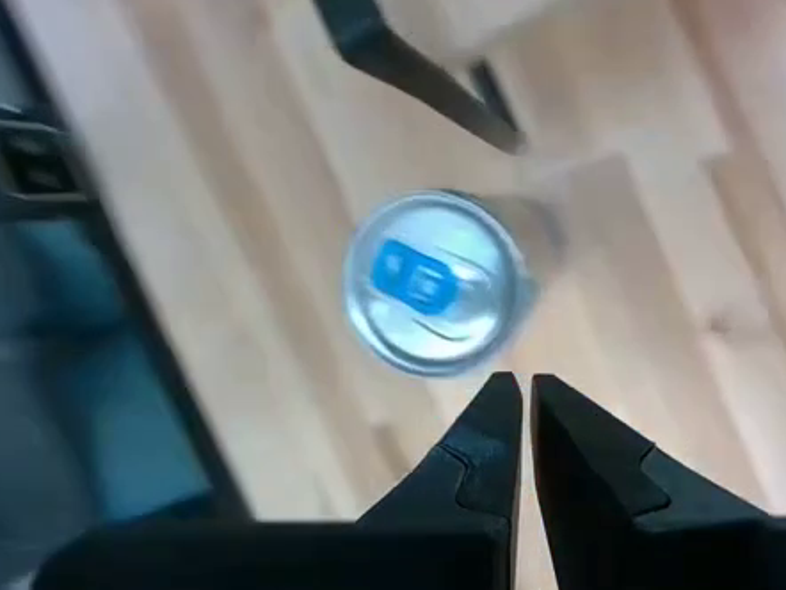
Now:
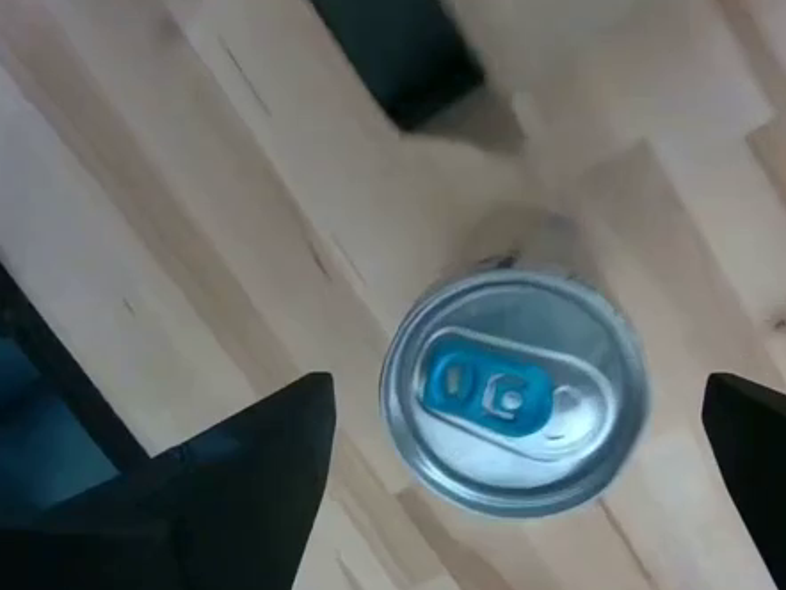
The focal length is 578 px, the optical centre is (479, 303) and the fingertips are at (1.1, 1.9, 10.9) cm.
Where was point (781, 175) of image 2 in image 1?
[731, 198]
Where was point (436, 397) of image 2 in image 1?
[380, 279]
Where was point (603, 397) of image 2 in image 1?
[492, 296]
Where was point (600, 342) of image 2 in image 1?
[496, 255]
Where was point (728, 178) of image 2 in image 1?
[686, 195]
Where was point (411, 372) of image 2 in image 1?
[367, 258]
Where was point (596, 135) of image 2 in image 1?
[581, 142]
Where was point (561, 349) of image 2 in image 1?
[467, 256]
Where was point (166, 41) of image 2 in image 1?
[255, 32]
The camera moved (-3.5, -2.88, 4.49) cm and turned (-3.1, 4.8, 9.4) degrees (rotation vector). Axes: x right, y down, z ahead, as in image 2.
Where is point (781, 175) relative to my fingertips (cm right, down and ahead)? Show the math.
In image 1: (731, 198)
Lens distortion: small
Without the rotation = (731, 198) rotated by (3.1, -4.8, -9.4) degrees = (656, 134)
Shift in x = 656 - 781 = -125 px
Pixels from centre = 656 - 479 = 177 px
Depth = (focal length * move right - pixels from centre * move ahead) / shift = (578 * (-3.5) - 177 * 4.49) / (-125) = (-2023 - 794.73) / (-125) = -2817.73 / (-125) = 22.5 cm
Right of the camera ≈ 11.9 cm
Down from the camera ≈ -5.1 cm
Offset = (right, down, depth) - fingertips = (11.9, -5.1, 22.5) - (1.1, 1.9, 10.9) = (10.8, -7.0, 11.6) cm
Between the fingers? no
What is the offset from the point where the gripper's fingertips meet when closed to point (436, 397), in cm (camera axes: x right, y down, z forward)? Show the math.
In image 1: (380, 279)
Lens distortion: small
Without the rotation = (380, 279) rotated by (3.1, -4.8, -9.4) degrees = (324, 268)
Shift in y = 268 - 397 = -129 px
Pixels from centre = 268 - 303 = -35 px
Depth = (focal length * move down - pixels from centre * move ahead) / shift = (578 * (-2.88) - (-35) * 4.49) / (-129) = (-1664.64 - (-157.15)) / (-129) = -1507.49 / (-129) = 11.7 cm
Right of the camera = (x - centre x) * depth / focal length = (436 - 479) * 11.7 / 578 = -0.9 cm
Down from the camera = (y - centre y) * depth / focal length = (397 - 303) * 11.7 / 578 = 1.9 cm
Offset = (right, down, depth) - fingertips = (-0.9, 1.9, 11.7) - (1.1, 1.9, 10.9) = (-2.0, 0.0, 0.8) cm
Between the fingers? maybe
